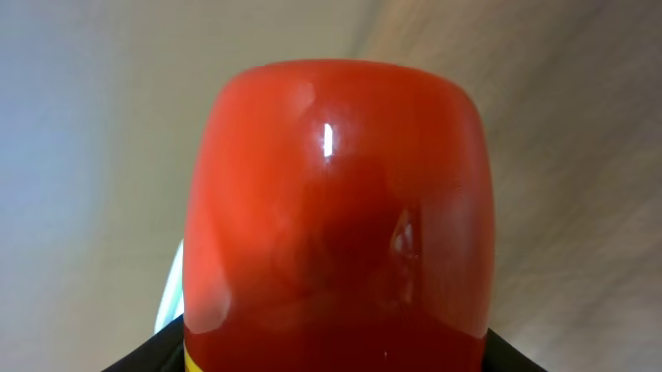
Q: So how far away from us is the spot at pixel (591, 83) in this picture?
1: 22 inches 2: 48 inches 3: 10 inches 4: 5 inches
A: 4
Q: So how far away from us is the spot at pixel (79, 342) in this picture?
1: 8 inches 2: 2 inches 3: 3 inches 4: 5 inches
A: 1
Q: So how far away from us is the spot at pixel (576, 191) in this picture?
1: 5 inches 2: 8 inches
A: 1
Q: So how far away from us is the spot at pixel (78, 238) in this picture?
1: 3 inches 2: 7 inches 3: 11 inches 4: 4 inches
A: 2
Q: So how far away from us is the spot at pixel (42, 315) in this picture?
1: 4 inches 2: 7 inches 3: 13 inches 4: 2 inches
A: 2
